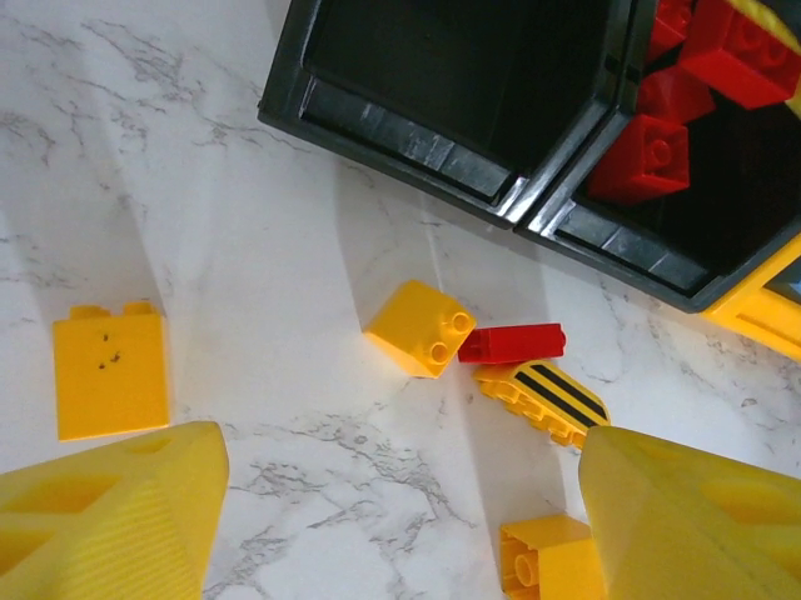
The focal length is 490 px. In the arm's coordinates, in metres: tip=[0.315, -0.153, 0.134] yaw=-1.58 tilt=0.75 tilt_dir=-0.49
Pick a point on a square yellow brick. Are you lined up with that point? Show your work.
Square yellow brick: pixel (113, 390)
Where the gripper would land if lowered straight down: (290, 400)
Offset right in the picture ≈ -0.063 m
Offset up in the picture ≈ 0.007 m
Picture right, in the arm's axes = (cos(yaw), sin(yaw)) = (cos(-1.58), sin(-1.58)) = (-0.009, -1.000)
Picture up, in the arm's axes = (-sin(yaw), cos(yaw)) = (1.000, -0.009)
Move = offset right * picture right + offset up * picture up = -0.063 * (-0.009, -1.000) + 0.007 * (1.000, -0.009) = (0.008, 0.063) m
Target = tip + move = (0.315, -0.153) + (0.008, 0.063) = (0.323, -0.090) m
Distance to move = sqrt(0.008^2 + 0.063^2) = 0.064 m
Lined up (within 0.02 m)? 0.064 >= 0.02, so no
